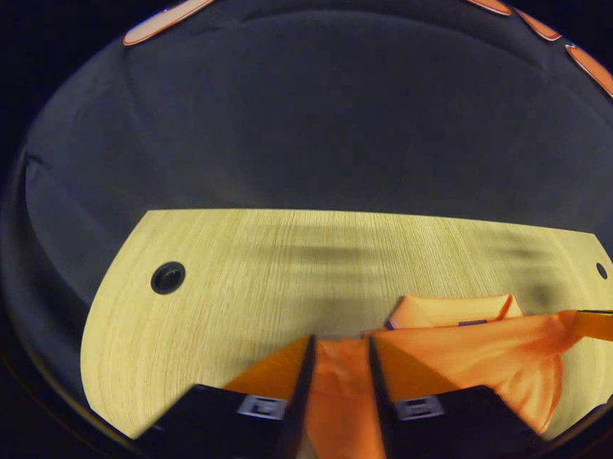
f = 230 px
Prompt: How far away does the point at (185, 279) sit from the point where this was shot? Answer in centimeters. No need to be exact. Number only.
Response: 30

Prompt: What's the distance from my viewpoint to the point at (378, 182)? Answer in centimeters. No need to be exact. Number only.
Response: 32

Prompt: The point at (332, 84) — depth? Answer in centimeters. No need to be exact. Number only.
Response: 20

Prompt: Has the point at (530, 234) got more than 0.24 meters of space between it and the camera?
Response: Yep

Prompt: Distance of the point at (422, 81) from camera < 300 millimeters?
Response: Yep

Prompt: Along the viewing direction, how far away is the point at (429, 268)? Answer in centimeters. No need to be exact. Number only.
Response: 28

